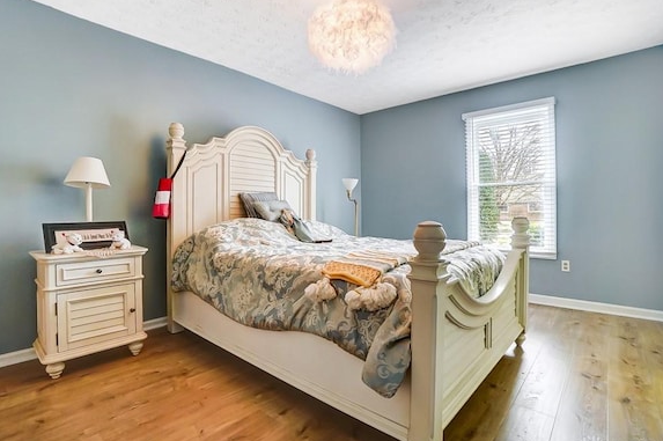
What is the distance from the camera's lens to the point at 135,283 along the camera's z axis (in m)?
2.28

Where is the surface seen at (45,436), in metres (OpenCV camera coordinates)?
(-1.25, 0.95, 1.44)

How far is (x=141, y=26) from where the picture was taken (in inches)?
100

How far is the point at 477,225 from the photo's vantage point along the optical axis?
12.7 ft

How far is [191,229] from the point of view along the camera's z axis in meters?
2.81

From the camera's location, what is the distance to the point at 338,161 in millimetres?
4613

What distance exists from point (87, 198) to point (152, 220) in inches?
22.9

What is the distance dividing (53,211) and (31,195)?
0.16 metres

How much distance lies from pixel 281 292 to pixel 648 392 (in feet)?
6.62

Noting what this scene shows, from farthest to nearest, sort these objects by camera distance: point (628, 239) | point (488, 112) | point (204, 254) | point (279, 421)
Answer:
point (488, 112), point (628, 239), point (204, 254), point (279, 421)

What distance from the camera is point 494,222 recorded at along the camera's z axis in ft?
12.3

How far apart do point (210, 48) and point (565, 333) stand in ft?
12.5

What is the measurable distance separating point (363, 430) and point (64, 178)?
2571mm

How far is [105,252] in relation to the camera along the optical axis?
2128mm

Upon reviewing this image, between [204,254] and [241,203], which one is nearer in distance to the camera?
[204,254]

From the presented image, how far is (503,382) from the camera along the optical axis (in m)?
1.89

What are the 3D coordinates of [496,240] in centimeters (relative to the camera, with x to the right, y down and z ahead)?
(188, 22, 373)

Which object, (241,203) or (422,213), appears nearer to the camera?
(241,203)

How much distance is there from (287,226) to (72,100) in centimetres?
184

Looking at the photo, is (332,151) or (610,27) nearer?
(610,27)

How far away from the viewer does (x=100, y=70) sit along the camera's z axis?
2512 mm

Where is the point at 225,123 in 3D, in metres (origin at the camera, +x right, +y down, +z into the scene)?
(-1.06, -0.96, 3.27)

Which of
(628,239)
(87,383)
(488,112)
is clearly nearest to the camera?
(87,383)
